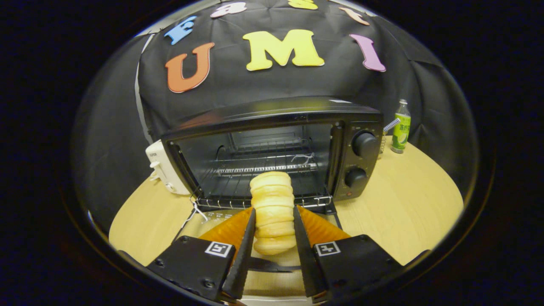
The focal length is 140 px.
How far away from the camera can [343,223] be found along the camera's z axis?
0.18m

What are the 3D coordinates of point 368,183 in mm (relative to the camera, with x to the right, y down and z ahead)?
(213, 64, 261)

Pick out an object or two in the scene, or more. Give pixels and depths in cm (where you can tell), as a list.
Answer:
- green bottle (401,127)
- white appliance (163,170): 24.2 cm
- lowered door (213,217): 22.9 cm
- black toaster oven (280,148): 37.7 cm
- wire rack (262,168)

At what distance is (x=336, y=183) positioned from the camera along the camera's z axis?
0.19 m

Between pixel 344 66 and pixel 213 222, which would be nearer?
pixel 213 222

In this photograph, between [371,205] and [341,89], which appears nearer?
[371,205]

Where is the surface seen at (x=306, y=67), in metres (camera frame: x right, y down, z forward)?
(0.130, -0.440, 0.450)

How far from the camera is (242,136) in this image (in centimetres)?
39.2

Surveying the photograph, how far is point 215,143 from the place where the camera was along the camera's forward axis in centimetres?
30.7

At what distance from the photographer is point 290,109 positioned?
0.523ft

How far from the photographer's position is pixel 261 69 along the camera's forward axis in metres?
0.46

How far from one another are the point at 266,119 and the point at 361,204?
0.24m

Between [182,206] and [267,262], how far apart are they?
0.806ft

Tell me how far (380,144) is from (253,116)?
6.69 inches

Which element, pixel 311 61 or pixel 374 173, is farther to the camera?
pixel 311 61

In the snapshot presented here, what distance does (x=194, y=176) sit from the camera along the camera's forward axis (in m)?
0.22

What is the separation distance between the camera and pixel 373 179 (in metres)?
0.27
